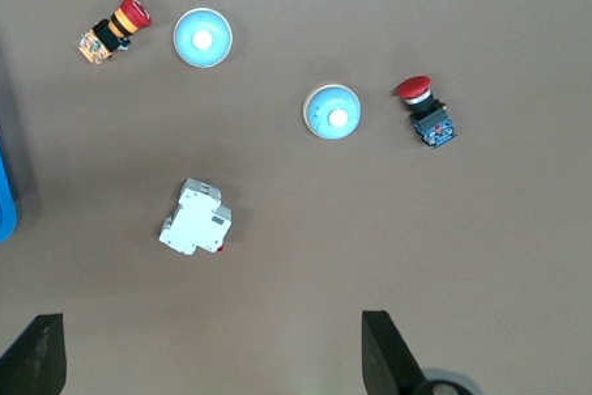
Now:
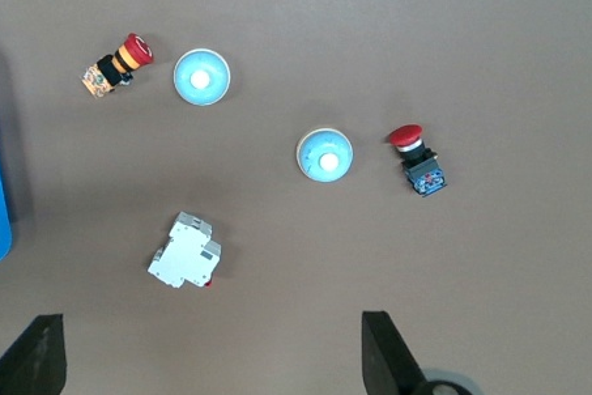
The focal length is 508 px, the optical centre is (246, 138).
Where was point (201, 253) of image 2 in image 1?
[212, 218]
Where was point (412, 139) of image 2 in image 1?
[420, 91]
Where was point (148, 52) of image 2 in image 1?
[145, 15]
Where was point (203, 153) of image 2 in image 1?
[208, 117]
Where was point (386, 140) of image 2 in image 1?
[394, 93]
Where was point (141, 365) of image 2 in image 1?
[157, 334]
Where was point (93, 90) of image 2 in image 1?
[90, 58]
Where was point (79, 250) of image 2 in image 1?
[86, 223]
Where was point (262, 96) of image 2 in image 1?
[265, 54]
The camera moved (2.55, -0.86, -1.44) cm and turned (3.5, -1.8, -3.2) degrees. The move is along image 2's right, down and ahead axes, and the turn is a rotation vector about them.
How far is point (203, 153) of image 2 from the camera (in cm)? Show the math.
In image 1: (208, 117)
Lens distortion: small
With the camera's turn undone = (208, 117) rotated by (-3.5, 1.8, 3.2) degrees = (224, 146)
Disparity in x = 224 - 203 = 21 px
Pixels from centre = 224 - 246 = -22 px
Depth = (focal length * move right - pixels from centre * move ahead) / disparity = (508 * 2.55 - (-22) * (-1.44)) / 21 = (1295.4 - 31.68) / 21 = 1263.72 / 21 = 60.2 cm
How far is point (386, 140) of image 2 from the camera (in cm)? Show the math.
In image 1: (394, 93)
Lens distortion: small
With the camera's turn undone = (394, 93) rotated by (-3.5, 1.8, 3.2) degrees = (412, 133)
Disparity in x = 412 - 386 = 26 px
Pixels from centre = 412 - 246 = 166 px
Depth = (focal length * move right - pixels from centre * move ahead) / disparity = (508 * 2.55 - 166 * (-1.44)) / 26 = (1295.4 - (-239.04)) / 26 = 1534.44 / 26 = 59.0 cm
